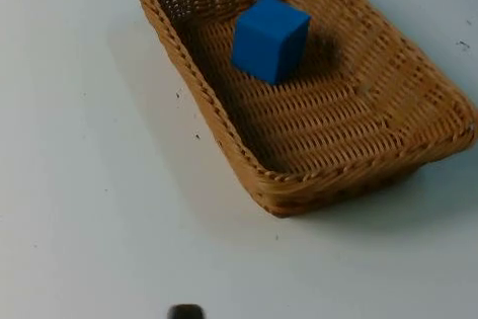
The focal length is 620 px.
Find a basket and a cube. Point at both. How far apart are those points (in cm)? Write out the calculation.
Basket: at (212, 106), depth ≈ 48.0 cm
Cube: at (270, 37), depth ≈ 54.2 cm
Gap in the image plane ≈ 8.6 cm
Depth gap = 54.2 - 48.0 = 6.2 cm
Distance = √(gap in the image plane² + depth gap²) = √(8.6² + 6.2²) = 10.6 cm
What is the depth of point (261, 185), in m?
0.439
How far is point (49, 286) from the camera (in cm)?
44.4
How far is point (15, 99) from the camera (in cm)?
57.1
